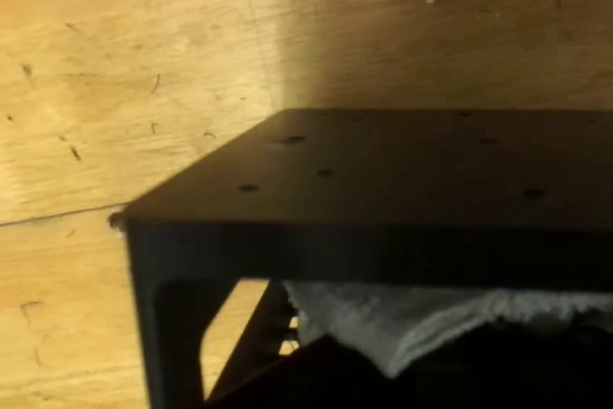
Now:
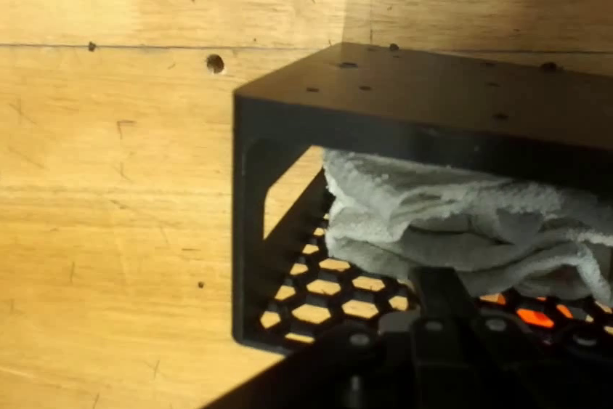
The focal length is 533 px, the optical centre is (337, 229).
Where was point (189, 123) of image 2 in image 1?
[104, 291]
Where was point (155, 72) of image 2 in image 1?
[53, 243]
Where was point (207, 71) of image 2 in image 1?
[112, 232]
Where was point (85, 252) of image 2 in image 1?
out of view
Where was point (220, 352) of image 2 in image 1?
out of view
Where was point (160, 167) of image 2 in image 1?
[81, 345]
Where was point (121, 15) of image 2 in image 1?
[2, 190]
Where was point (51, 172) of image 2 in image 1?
out of view
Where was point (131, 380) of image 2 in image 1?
out of view
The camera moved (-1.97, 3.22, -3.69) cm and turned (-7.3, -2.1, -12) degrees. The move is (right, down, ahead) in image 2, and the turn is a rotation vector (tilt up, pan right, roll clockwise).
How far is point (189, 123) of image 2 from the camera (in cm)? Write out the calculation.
Match in image 1: (104, 291)
Lens distortion: small
Corrected for the turn = (104, 291) rotated by (7.3, 2.1, 12) degrees = (126, 176)
Parallax in x = 126 - 189 = -63 px
Pixels from centre = 126 - 337 = -211 px
Depth = (focal length · move right - pixels from centre · move ahead) / parallax = (533 · (-1.97) - (-211) · (-3.69)) / (-63) = (-1050.01 - 778.59) / (-63) = -1828.6 / (-63) = 29.0 cm
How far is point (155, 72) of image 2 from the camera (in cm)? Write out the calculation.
Match in image 1: (53, 243)
Lens distortion: small
Corrected for the turn = (53, 243) rotated by (7.3, 2.1, 12) degrees = (85, 119)
Parallax in x = 85 - 155 = -70 px
Pixels from centre = 85 - 337 = -252 px
Depth = (focal length · move right - pixels from centre · move ahead) / parallax = (533 · (-1.97) - (-252) · (-3.69)) / (-70) = (-1050.01 - 929.88) / (-70) = -1979.89 / (-70) = 28.3 cm
